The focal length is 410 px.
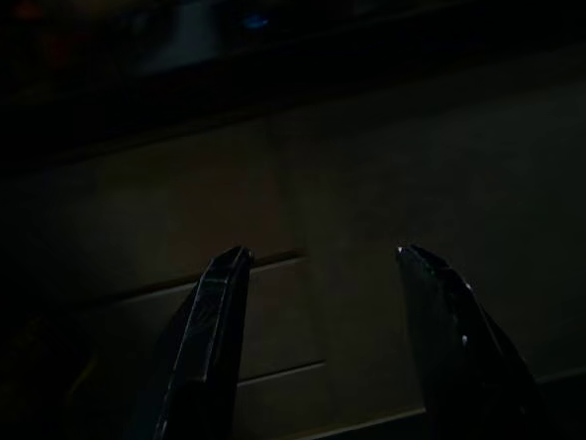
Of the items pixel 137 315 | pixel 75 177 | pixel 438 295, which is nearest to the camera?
pixel 438 295

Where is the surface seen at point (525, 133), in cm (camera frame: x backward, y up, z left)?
(-41.3, 9.1, -24.3)

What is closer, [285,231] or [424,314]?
[424,314]

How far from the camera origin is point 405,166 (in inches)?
16.40

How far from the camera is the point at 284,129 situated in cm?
37.4

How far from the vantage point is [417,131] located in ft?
1.290

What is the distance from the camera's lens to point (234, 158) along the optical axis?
15.12 inches

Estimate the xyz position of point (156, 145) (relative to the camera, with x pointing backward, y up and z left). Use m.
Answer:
(-0.363, 0.068, 0.124)

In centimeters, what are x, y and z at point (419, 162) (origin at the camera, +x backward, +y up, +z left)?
(-41.5, 6.1, -13.1)

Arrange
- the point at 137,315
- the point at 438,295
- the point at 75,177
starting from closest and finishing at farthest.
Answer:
the point at 438,295
the point at 75,177
the point at 137,315

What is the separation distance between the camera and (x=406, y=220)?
0.462 m

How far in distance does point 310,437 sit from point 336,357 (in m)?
0.292

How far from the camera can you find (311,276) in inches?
19.58

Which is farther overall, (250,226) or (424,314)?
(250,226)

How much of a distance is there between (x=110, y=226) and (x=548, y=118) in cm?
46.4

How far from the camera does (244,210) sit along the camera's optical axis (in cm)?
42.3

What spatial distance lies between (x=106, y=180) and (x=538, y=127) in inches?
17.24

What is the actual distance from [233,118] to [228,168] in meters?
0.054

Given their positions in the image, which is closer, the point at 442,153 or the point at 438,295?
the point at 438,295

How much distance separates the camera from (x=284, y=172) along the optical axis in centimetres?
40.2

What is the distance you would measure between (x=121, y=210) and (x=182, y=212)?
0.193ft

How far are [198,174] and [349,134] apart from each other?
0.152 m

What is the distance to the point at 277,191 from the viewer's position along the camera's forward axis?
0.415 meters
